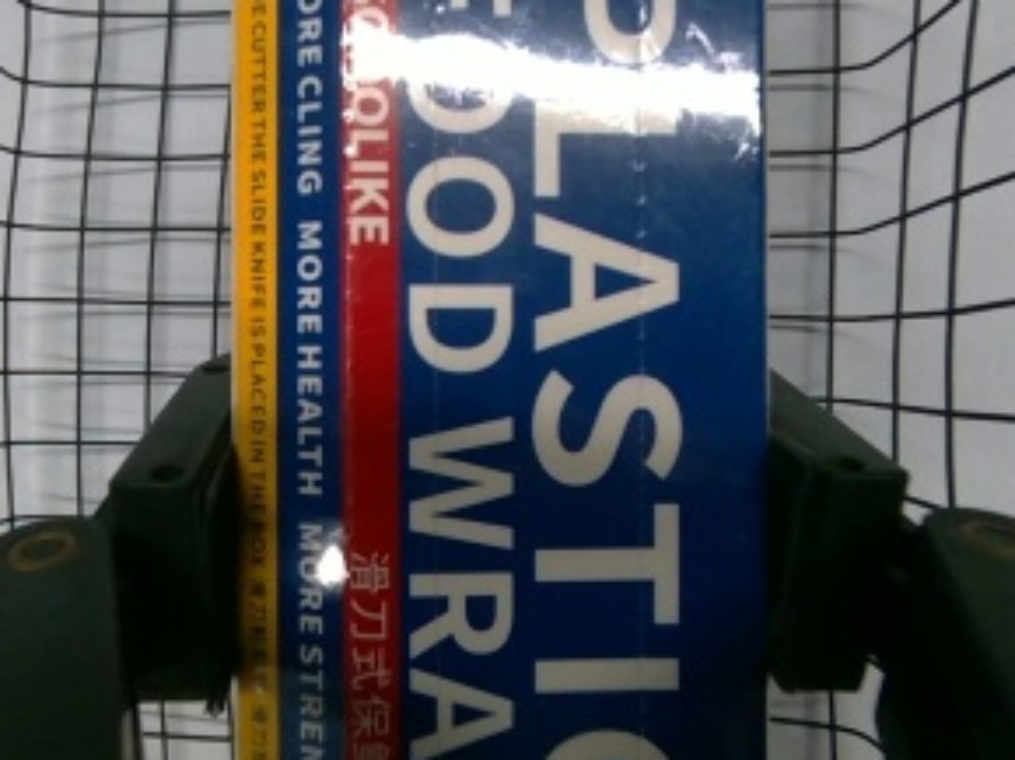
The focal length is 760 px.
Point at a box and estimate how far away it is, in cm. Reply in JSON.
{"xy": [498, 159], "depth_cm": 6.2}
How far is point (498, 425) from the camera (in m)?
0.062
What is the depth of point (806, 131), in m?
0.122
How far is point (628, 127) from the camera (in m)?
0.062
